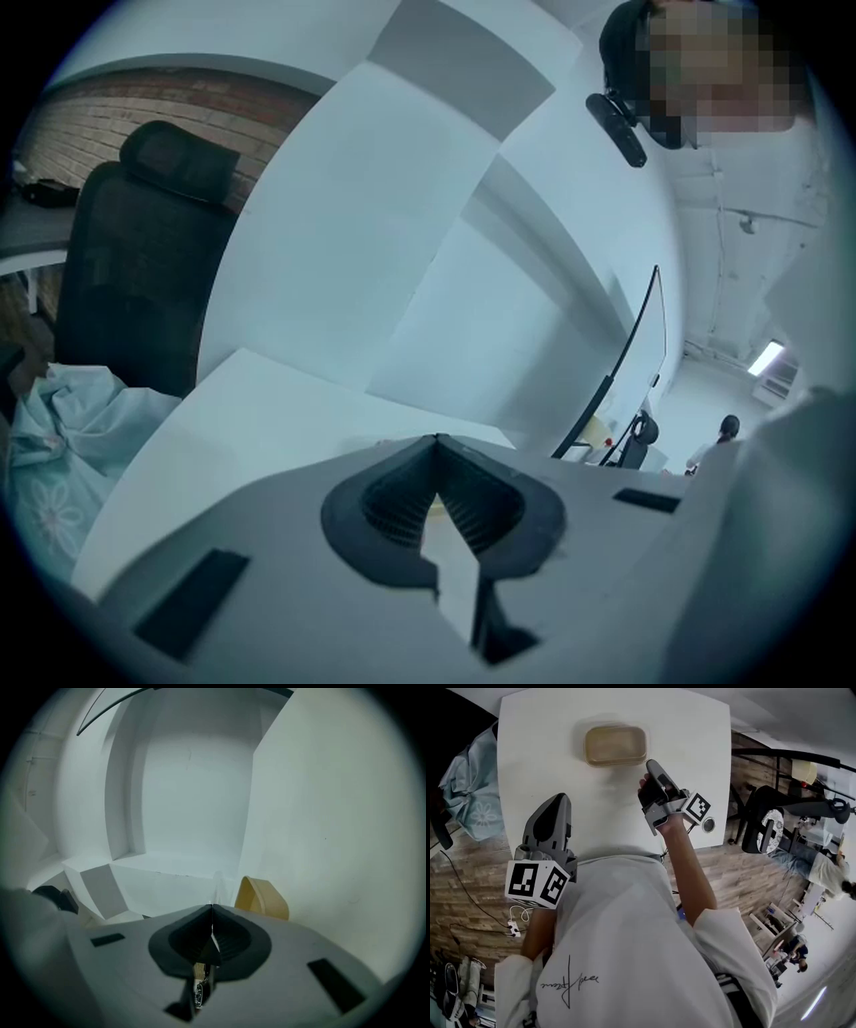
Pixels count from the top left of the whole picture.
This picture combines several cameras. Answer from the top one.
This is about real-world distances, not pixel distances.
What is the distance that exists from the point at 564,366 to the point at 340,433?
111.7cm

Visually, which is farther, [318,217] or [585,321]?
[585,321]

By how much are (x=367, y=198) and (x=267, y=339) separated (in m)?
0.35

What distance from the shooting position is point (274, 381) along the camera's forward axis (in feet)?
1.05

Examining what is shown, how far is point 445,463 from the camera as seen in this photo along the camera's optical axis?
9.3cm

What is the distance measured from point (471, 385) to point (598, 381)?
1.17 m

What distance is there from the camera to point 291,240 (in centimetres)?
31.9

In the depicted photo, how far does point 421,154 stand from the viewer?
33.6cm

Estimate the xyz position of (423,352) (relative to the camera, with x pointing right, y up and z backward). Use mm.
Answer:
(-23, -43, -682)

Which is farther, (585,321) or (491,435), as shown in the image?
(585,321)

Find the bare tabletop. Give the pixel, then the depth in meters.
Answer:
(267,399), 0.272 meters

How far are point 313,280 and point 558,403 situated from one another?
1.36 metres

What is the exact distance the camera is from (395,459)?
0.08 m

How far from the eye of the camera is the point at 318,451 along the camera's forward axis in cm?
25.3

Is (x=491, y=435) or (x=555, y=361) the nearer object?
(x=491, y=435)

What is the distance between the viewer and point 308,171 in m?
0.28

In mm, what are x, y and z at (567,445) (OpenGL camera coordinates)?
(561, -434, -673)

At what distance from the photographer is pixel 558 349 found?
36.40 inches
